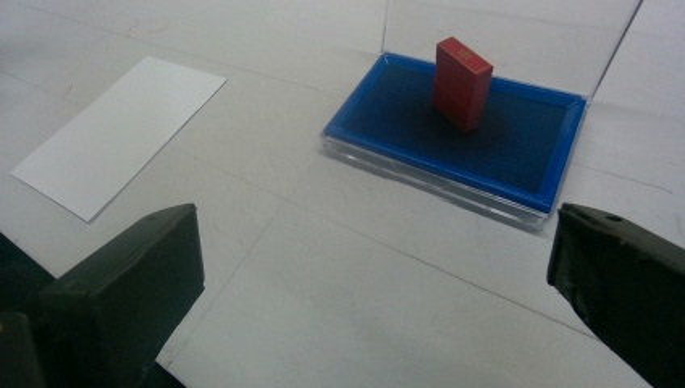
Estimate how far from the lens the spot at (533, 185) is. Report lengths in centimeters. Approximately 18.0 centimeters
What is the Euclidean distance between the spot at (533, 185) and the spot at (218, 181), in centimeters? Approximately 18.8 centimeters
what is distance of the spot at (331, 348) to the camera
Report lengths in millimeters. Approximately 166 millimeters
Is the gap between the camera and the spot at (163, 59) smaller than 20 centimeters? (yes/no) No
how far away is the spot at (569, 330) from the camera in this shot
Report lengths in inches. Approximately 6.1 inches
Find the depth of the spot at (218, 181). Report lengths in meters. Approximately 0.233 meters
